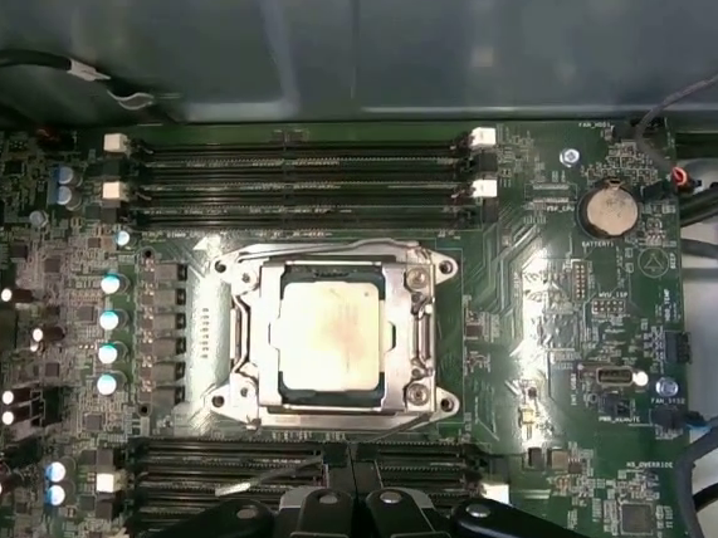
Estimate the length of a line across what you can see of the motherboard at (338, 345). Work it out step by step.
Real size ~ 27.7 cm
Endpoints: (17, 347), (686, 343)
Apparent size = sqrt((686 - 17)**2 + (347 - 343)**2) = 669 px
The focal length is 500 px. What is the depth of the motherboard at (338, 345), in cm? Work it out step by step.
Distance from the camera = focal length * real size / apparent size = 500 * 27.7 / 669 = 20.7 cm
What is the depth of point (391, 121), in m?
0.213
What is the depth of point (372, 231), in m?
0.209
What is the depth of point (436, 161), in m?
0.209
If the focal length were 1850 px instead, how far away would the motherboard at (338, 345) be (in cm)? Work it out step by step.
Distance from the camera = focal length * real size / apparent size = 1850 * 27.7 / 669 = 76.6 cm
